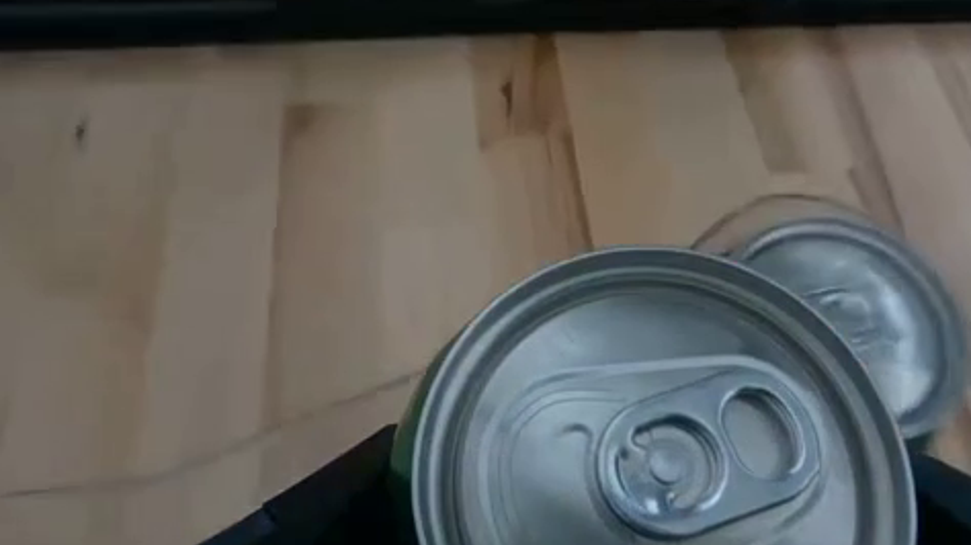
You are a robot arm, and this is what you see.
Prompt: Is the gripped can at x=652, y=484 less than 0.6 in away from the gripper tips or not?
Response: No.

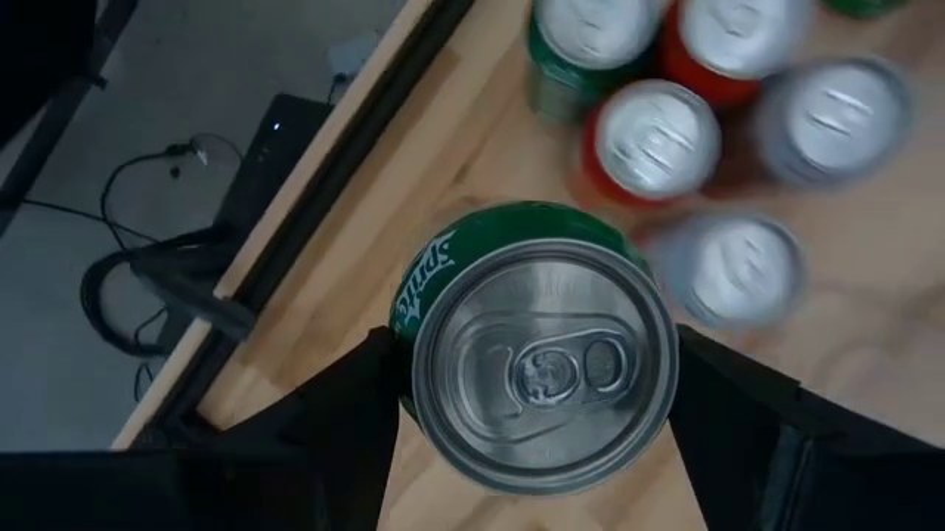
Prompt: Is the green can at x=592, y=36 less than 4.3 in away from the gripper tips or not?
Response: No.

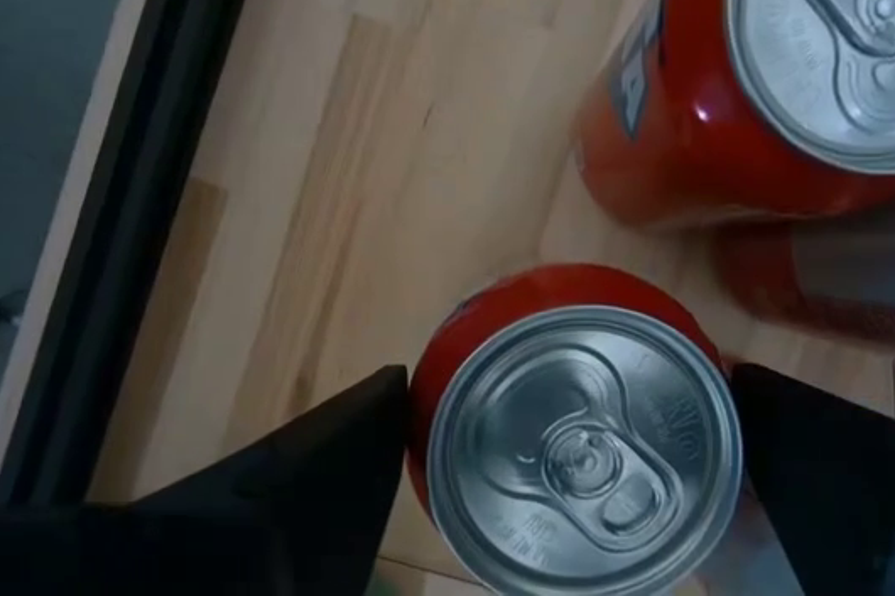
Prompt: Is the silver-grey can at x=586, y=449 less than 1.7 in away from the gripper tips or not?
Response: Yes.

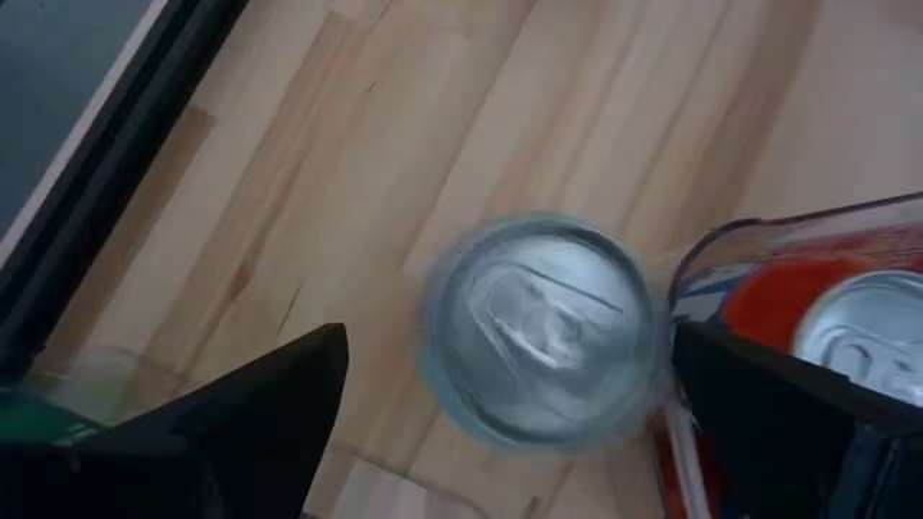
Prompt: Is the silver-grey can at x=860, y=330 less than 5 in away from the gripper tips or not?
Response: Yes.

